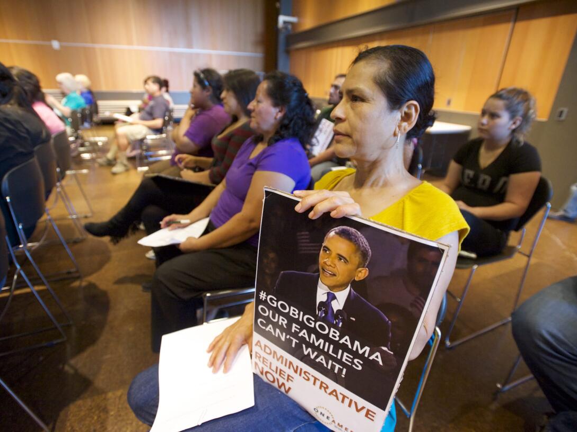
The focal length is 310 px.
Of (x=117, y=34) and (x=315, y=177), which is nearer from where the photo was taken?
(x=315, y=177)

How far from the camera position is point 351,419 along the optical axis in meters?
0.58

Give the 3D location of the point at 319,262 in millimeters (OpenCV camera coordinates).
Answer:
(53, 81, 534)

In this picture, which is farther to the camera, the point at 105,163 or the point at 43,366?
the point at 105,163

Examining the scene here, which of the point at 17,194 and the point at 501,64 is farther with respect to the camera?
the point at 501,64

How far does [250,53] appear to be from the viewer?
954cm

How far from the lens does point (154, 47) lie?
8463 millimetres

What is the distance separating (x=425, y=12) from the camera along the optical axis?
4597mm

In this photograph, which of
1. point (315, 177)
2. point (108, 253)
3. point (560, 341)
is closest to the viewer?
point (560, 341)

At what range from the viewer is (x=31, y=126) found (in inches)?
79.9

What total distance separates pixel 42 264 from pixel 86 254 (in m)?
0.28

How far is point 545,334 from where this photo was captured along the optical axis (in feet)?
3.46

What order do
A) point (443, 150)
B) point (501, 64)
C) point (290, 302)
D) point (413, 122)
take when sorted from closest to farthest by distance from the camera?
point (290, 302), point (413, 122), point (501, 64), point (443, 150)

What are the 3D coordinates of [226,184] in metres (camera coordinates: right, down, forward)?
(-0.32, -0.16, 1.58)

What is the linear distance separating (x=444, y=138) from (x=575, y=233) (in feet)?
7.06

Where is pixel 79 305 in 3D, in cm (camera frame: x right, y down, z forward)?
(-127, 54, 186)

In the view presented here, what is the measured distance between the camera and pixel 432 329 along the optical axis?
0.66m

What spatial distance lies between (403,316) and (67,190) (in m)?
4.35

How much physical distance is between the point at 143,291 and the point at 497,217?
6.86 feet

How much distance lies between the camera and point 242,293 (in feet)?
3.83

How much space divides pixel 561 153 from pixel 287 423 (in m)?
4.26

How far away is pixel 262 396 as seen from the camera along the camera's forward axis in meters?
0.72

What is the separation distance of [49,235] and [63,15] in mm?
7917
